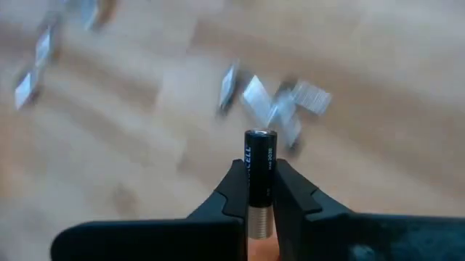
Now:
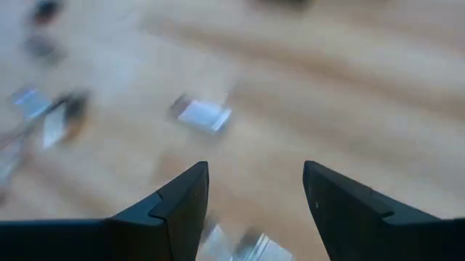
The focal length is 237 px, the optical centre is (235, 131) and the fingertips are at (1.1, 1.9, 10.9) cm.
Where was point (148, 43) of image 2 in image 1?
out of view
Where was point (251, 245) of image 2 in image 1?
[289, 88]
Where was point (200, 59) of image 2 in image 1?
out of view
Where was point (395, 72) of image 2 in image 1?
out of view
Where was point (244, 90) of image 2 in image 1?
out of view
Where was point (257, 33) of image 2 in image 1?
out of view
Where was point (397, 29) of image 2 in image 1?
out of view
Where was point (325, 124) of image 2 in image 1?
out of view
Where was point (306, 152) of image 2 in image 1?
out of view
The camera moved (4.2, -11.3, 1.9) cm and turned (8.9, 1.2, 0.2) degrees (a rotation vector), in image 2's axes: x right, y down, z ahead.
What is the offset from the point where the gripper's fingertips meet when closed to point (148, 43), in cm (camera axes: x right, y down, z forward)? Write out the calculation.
Match in image 1: out of view, so can't triangulate
Depth ≈ 22.4 cm
Right of the camera = (x - centre x) * depth / focal length = (148 - 235) * 22.4 / 237 = -8.2 cm
Down from the camera = (y - centre y) * depth / focal length = (43 - 131) * 22.4 / 237 = -8.3 cm
From the fingertips = (right, down, depth) - fingertips = (-8.2, -8.3, 22.4) - (1.1, 1.9, 10.9) = (-9.3, -10.2, 11.5) cm
Between the fingers? no
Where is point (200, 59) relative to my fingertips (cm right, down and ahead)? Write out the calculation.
Match in image 1: out of view, so can't triangulate
Depth ≈ 20.6 cm
Right of the camera = (x - centre x) * depth / focal length = (200 - 235) * 20.6 / 237 = -3.0 cm
Down from the camera = (y - centre y) * depth / focal length = (59 - 131) * 20.6 / 237 = -6.3 cm
From the fingertips = (right, down, depth) - fingertips = (-3.0, -6.3, 20.6) - (1.1, 1.9, 10.9) = (-4.1, -8.2, 9.7) cm
Between the fingers? no
